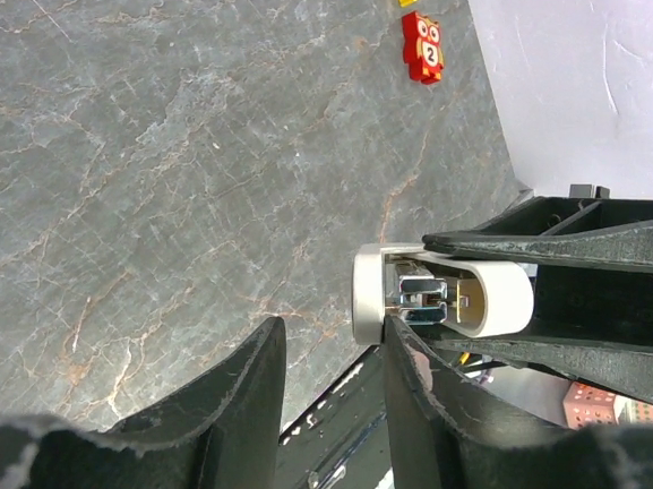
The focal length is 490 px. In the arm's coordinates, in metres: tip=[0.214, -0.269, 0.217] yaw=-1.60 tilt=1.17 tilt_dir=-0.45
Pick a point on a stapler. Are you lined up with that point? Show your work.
Stapler: at (441, 291)
Going straight down, the gripper lands at: (96, 325)
Offset right in the image ≈ 0.024 m
Offset up in the image ≈ 0.011 m
Image right, in the arm's axes = (cos(yaw), sin(yaw)) = (cos(-1.60), sin(-1.60)) = (-0.029, -1.000)
Image up, in the arm's axes = (-sin(yaw), cos(yaw)) = (1.000, -0.029)
Move = offset right · image right + offset up · image up = 0.024 · (-0.029, -1.000) + 0.011 · (1.000, -0.029) = (0.010, -0.024) m
Target = tip + move = (0.214, -0.269) + (0.010, -0.024) = (0.224, -0.293) m
Length of the move = √(0.010² + (-0.024)²) = 0.026 m
Lined up (within 0.02 m)? 0.026 ≥ 0.02, so no
